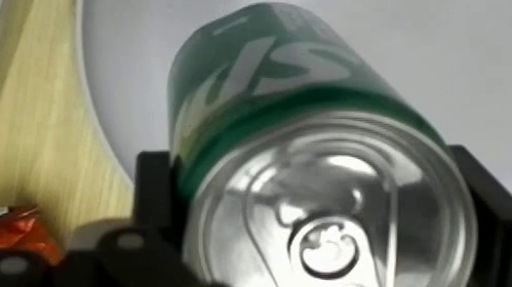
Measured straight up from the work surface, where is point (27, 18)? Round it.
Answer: 0 inches
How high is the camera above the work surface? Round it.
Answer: 12 inches
